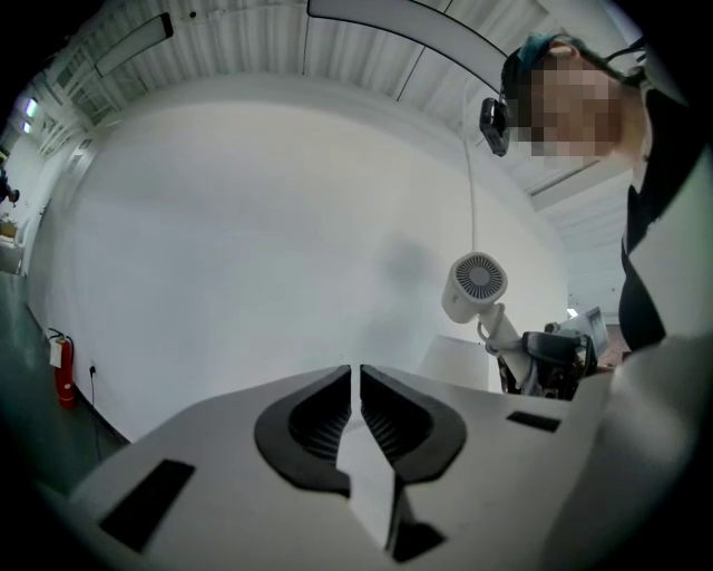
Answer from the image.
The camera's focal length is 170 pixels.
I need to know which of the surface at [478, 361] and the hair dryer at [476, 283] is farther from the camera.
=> surface at [478, 361]
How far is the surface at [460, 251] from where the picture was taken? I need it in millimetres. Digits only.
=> 730
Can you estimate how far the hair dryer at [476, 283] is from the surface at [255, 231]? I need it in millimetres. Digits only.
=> 638
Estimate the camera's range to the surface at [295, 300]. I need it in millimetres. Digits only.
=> 532
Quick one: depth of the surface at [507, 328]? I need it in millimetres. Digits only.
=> 163
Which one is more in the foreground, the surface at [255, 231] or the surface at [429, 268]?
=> surface at [255, 231]
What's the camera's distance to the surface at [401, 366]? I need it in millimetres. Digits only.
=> 583
